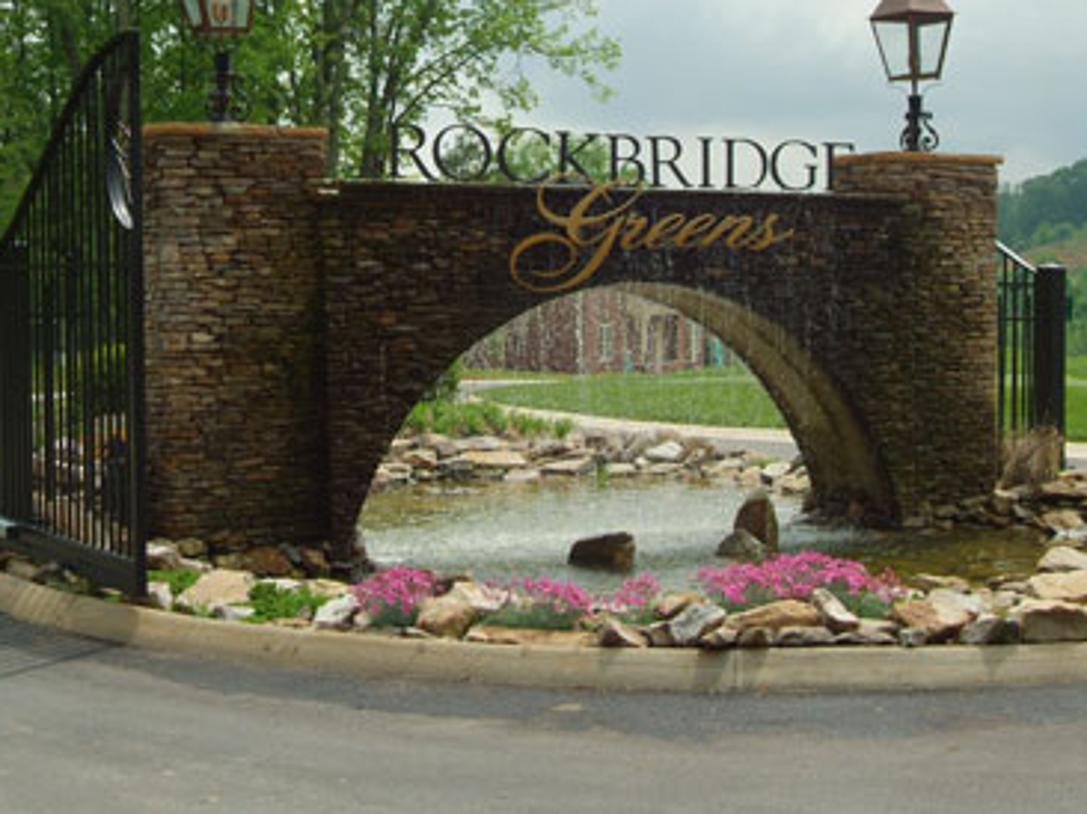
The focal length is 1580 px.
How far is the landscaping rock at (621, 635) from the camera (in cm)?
771.1
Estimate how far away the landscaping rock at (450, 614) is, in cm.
814.8
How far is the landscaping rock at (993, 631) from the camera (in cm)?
781.6
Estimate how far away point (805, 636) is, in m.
7.672
